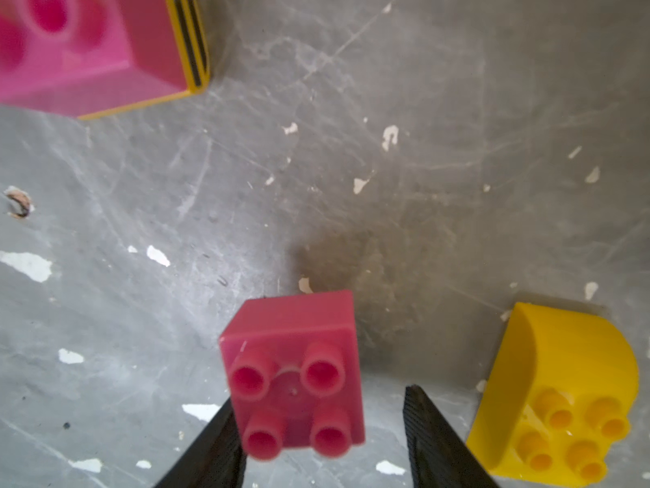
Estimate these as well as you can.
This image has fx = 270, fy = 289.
Q1. How far is the pink square brick seen at x=288, y=339 displaced sideways from the gripper fingers? (Unit: mm) Roughly is fine.
A1. left by 9

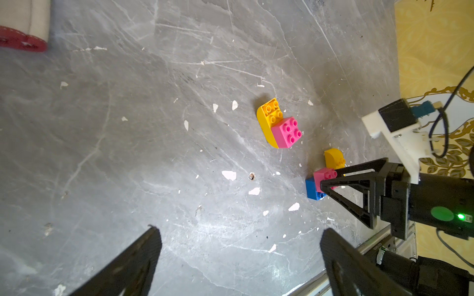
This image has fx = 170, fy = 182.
Q2. How far is the pink brick seen at x=287, y=134 displaced sideways from the gripper fingers? (Unit: mm) Roughly is fine.
A2. right by 66

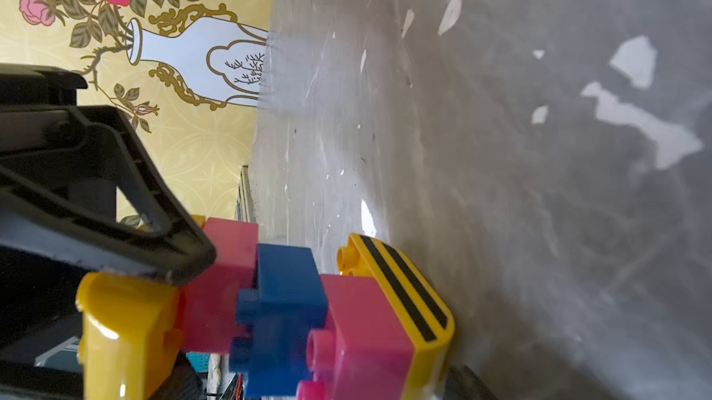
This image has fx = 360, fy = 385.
Q3. How far is the pink brick seen at x=361, y=350 displaced sideways from the gripper fingers? (Unit: mm) Roughly is fine.
A3. right by 10

